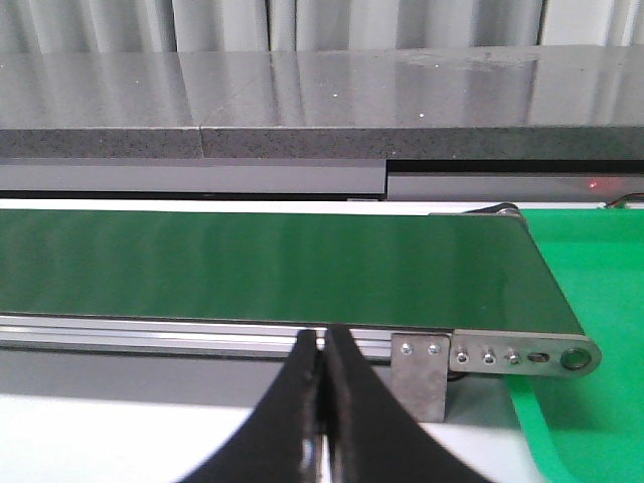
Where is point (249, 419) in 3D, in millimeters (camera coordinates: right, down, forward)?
(-11, 29, 77)

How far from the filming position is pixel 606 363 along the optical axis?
35.4cm

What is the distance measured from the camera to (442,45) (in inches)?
45.62

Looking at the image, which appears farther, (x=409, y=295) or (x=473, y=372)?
(x=409, y=295)

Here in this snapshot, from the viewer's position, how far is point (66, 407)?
0.338 meters

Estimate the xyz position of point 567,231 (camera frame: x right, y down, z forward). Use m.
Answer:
(0.249, 0.002, 0.500)

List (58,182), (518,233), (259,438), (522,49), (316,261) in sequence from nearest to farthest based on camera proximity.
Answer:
1. (259,438)
2. (316,261)
3. (518,233)
4. (58,182)
5. (522,49)

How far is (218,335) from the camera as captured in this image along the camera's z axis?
0.306 metres

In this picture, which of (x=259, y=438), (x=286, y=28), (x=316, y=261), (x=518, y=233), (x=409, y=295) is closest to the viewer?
(x=259, y=438)

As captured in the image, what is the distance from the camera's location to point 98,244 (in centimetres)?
39.6

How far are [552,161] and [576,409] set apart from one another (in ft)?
1.147

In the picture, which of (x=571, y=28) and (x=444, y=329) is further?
(x=571, y=28)

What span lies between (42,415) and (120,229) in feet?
0.492

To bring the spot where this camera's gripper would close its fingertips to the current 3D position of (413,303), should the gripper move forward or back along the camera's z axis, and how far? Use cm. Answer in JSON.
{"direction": "forward", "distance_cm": 19.7}

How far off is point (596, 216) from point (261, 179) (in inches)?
14.75

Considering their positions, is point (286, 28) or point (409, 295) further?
point (286, 28)

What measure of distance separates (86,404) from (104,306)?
75 millimetres

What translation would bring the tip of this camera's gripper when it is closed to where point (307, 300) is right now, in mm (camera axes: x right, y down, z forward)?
(-10, 14, 203)

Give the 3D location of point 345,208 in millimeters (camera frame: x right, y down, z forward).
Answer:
(33, -26, 602)

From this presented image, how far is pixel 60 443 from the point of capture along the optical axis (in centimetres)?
31.2

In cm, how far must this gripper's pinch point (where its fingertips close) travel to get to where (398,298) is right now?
20.8

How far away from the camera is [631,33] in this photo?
106.2 centimetres

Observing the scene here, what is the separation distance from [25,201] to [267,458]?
2.255 ft

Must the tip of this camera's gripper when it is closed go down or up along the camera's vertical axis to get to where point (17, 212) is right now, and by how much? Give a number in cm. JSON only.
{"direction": "up", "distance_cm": 4.7}

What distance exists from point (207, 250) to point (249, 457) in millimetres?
325

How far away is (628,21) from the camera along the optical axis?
1.053 meters

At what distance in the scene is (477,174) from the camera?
0.599 m
